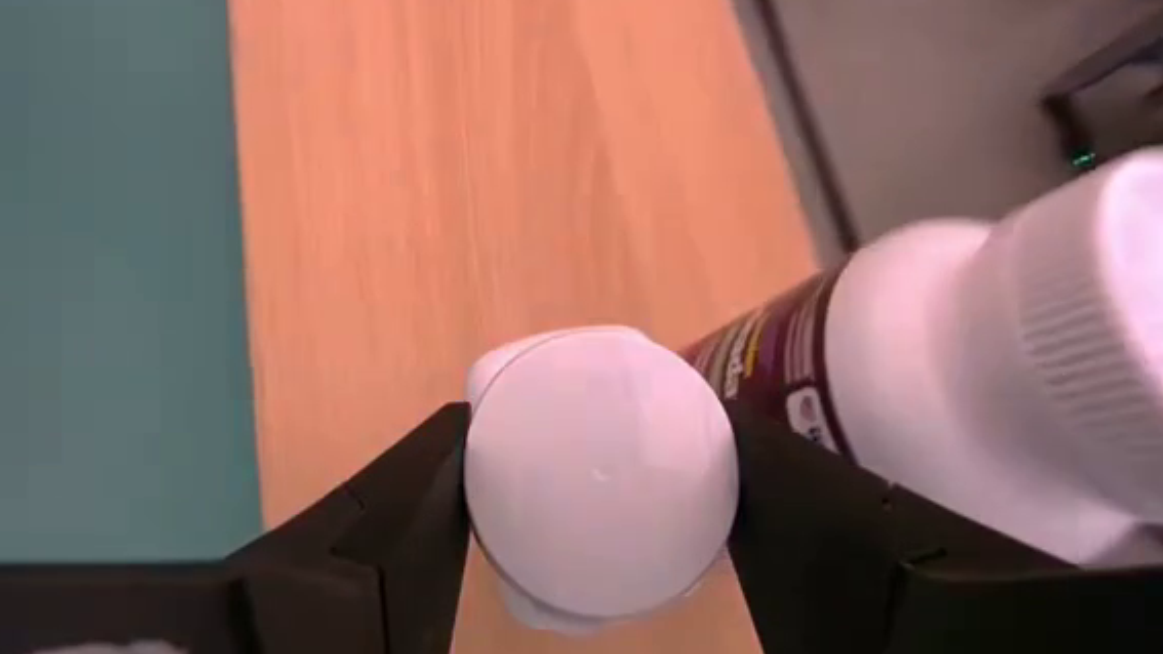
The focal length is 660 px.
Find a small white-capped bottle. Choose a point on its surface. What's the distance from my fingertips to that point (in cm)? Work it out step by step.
Where the fingertips would meet: pixel (587, 425), depth ≈ 10.9 cm
Small white-capped bottle: pixel (606, 468), depth ≈ 8.9 cm
Forward = object depth − fingertip depth = 8.9 − 10.9 = -2.0 cm
Right of the fingertips ≈ 0.1 cm
Down from the fingertips ≈ 0.2 cm
Total distance = √(forward² + right² + down²) = √((-2.0)² + 0.1² + 0.2²) = 2.0 cm
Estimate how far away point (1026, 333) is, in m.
0.106
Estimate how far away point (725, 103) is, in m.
0.255
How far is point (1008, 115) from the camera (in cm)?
214.2
